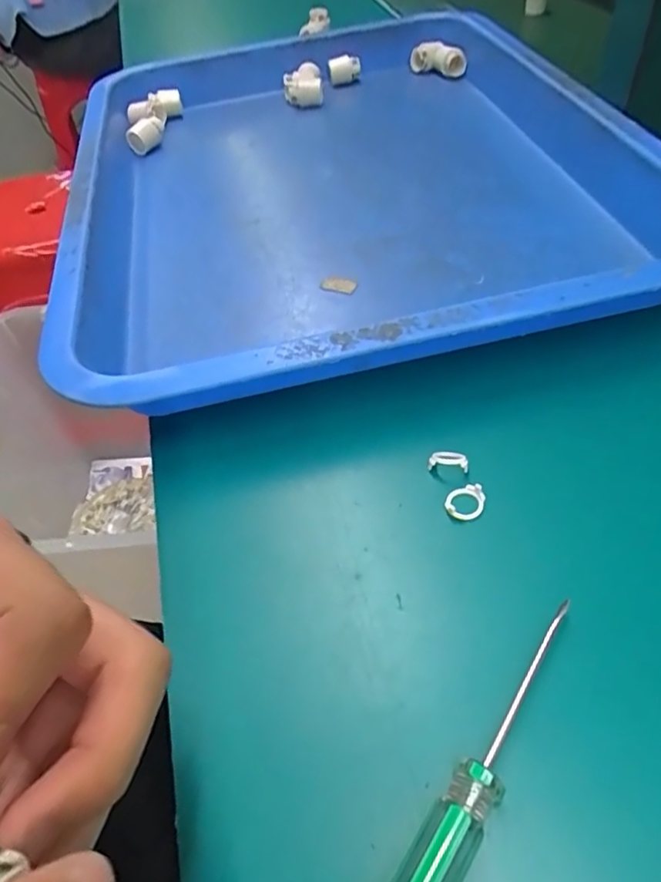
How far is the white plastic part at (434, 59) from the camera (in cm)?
54.2
